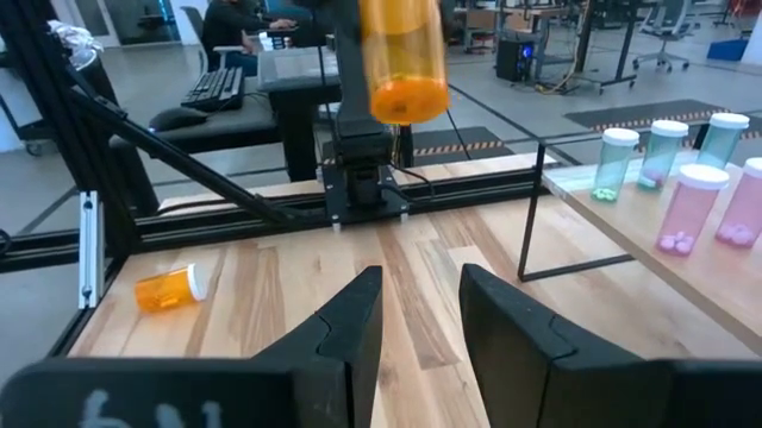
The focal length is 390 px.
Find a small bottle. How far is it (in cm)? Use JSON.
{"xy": [703, 180], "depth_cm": 26.2}
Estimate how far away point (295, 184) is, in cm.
74.1
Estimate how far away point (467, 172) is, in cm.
75.2
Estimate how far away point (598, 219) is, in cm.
33.2
